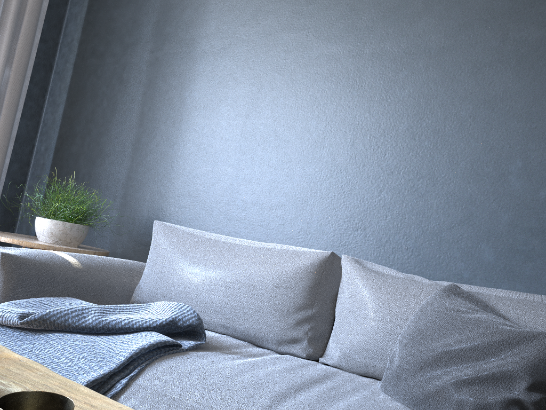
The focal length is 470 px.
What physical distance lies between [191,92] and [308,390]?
176 cm

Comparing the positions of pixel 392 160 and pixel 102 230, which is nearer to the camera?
pixel 392 160

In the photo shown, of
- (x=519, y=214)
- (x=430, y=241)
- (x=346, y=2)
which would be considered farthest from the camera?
(x=346, y=2)

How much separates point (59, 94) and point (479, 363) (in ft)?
9.54

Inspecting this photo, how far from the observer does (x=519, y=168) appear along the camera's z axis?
1.70m

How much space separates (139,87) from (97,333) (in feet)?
5.53

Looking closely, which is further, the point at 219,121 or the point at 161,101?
the point at 161,101

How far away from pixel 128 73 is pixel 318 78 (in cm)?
123

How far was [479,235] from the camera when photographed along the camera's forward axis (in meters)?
1.72

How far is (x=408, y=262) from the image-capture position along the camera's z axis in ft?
6.00

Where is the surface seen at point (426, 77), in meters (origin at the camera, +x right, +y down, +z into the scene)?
(0.62, -0.55, 1.92)

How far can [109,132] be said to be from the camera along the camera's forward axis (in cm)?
275

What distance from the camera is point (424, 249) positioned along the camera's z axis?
181cm

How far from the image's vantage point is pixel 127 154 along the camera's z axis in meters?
2.65

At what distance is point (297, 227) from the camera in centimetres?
208

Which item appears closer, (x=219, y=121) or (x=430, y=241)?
(x=430, y=241)

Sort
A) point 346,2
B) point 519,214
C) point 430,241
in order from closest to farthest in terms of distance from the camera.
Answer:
point 519,214
point 430,241
point 346,2

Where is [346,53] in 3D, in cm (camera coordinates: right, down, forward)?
(33, -71, 210)

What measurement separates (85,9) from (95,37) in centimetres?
25

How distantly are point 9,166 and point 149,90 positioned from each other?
105 centimetres

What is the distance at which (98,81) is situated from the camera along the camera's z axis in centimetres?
287

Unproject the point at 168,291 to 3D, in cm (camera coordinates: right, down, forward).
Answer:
(-41, 31, 185)

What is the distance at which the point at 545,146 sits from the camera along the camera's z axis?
167 cm
